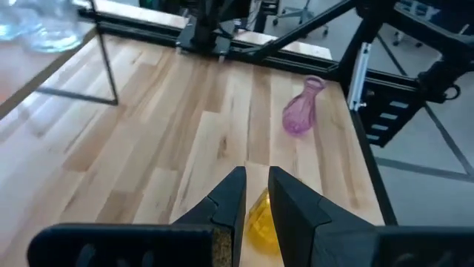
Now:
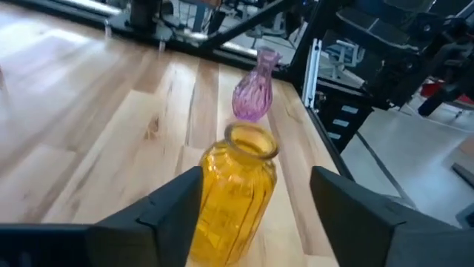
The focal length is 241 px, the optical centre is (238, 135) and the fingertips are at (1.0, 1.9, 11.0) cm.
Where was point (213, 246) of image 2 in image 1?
[269, 242]
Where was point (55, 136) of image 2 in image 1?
[162, 158]
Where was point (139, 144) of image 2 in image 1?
[215, 162]
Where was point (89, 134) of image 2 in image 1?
[182, 155]
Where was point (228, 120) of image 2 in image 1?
[279, 132]
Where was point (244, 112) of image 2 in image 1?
[292, 128]
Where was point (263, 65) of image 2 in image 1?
[309, 92]
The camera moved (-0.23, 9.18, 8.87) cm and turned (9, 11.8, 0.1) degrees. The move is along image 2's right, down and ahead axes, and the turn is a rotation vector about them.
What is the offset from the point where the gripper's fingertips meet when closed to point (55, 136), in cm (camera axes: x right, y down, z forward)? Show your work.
In image 1: (162, 158)
Lens distortion: small
With the camera's turn undone = (162, 158) rotated by (-9, -11.8, -0.1) degrees = (99, 202)
Shift in y = 202 − 136 = 66 px
Pixels from centre = 202 − 135 = 67 px
Depth = (focal length × move down − pixels from centre × move ahead) ÷ shift = (241 × 9.18 − 67 × 8.87) ÷ 66 = (2212.38 − 594.29) ÷ 66 = 1618.09 ÷ 66 = 24.5 cm
Right of the camera ≈ -18.9 cm
Down from the camera ≈ 0.0 cm
From the fingertips = (right, down, depth) − fingertips = (-18.9, 0.0, 24.5) − (1.0, 1.9, 11.0) = (-19.9, -1.9, 13.5) cm
Would closing now pinch that exact spot? no
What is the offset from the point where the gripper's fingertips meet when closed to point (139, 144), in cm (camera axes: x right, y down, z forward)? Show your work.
In image 1: (215, 162)
Lens distortion: small
With the camera's turn undone = (215, 162) rotated by (-9, -11.8, -0.1) degrees = (162, 204)
Shift in y = 204 − 144 = 60 px
Pixels from centre = 204 − 135 = 69 px
Depth = (focal length × move down − pixels from centre × move ahead) ÷ shift = (241 × 9.18 − 69 × 8.87) ÷ 60 = (2212.38 − 612.03) ÷ 60 = 1600.35 ÷ 60 = 26.7 cm
Right of the camera = (x − centre x) × depth ÷ focal length = (139 − 238) × 26.7 ÷ 241 = -11.0 cm
Down from the camera = (y − centre y) × depth ÷ focal length = (144 − 135) × 26.7 ÷ 241 = 1.0 cm
From the fingertips = (right, down, depth) − fingertips = (-11.0, 1.0, 26.7) − (1.0, 1.9, 11.0) = (-12.0, -0.9, 15.7) cm
Would closing now pinch that exact spot? no
